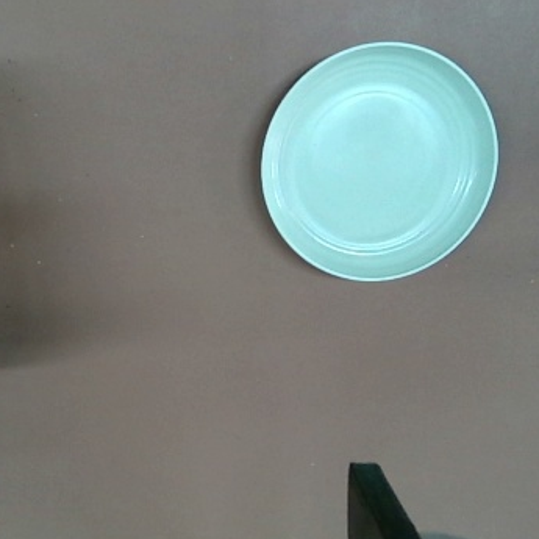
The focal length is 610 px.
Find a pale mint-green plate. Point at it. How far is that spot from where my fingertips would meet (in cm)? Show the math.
Where the fingertips would meet: pixel (173, 479), depth ~ 16.4 cm
Pale mint-green plate: pixel (381, 142), depth ~ 51.5 cm
Ahead = object depth - fingertip depth = 51.5 - 16.4 = 35.1 cm
Right of the fingertips ~ 15.6 cm
Down from the fingertips ~ -15.4 cm
Distance = sqrt(ahead**2 + right**2 + down**2) = sqrt(35.1**2 + 15.6**2 + (-15.4)**2) = 41.4 cm
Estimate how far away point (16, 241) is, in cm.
53.4
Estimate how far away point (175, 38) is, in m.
0.494
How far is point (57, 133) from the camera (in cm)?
51.1
